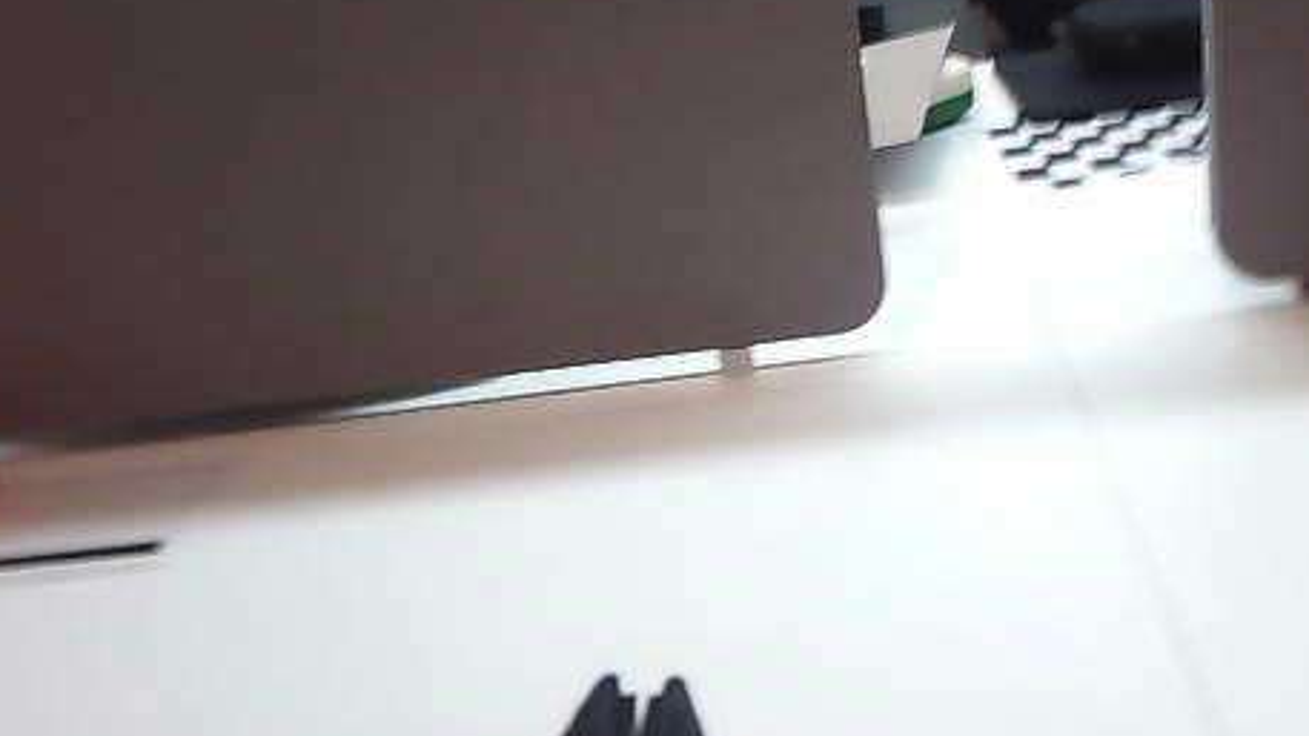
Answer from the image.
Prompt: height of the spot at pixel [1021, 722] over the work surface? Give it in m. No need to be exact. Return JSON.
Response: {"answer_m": 0.00}

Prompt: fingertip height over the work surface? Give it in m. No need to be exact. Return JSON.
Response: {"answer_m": 0.31}

